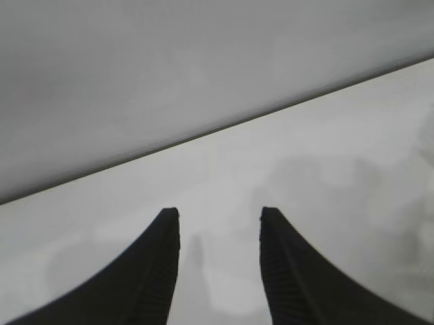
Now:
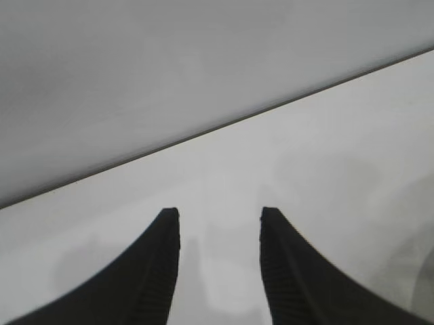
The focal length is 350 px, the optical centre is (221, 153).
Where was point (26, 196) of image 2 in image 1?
[20, 193]
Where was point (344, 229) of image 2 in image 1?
[358, 238]
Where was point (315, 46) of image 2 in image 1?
[332, 42]
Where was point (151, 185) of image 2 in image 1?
[154, 186]
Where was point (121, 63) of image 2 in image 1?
[126, 52]
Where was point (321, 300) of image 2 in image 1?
on the gripper
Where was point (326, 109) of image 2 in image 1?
[340, 109]
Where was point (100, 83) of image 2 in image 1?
[103, 74]
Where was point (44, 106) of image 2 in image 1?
[41, 97]
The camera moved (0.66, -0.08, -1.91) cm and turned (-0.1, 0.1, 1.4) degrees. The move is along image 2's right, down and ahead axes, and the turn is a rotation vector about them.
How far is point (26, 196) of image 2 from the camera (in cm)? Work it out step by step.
In image 1: (20, 193)
Lens distortion: small
Without the rotation = (20, 193) rotated by (0.1, -0.1, -1.4) degrees = (20, 197)
Disparity in x = 20 - 26 = -6 px, too small to triangulate
Estimated depth ≈ 31.3 cm
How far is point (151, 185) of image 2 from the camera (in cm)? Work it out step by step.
In image 1: (154, 186)
Lens distortion: small
Without the rotation = (154, 186) rotated by (0.1, -0.1, -1.4) degrees = (154, 187)
Disparity in x = 154 - 151 = 3 px, too small to triangulate
Estimated depth ≈ 31.5 cm
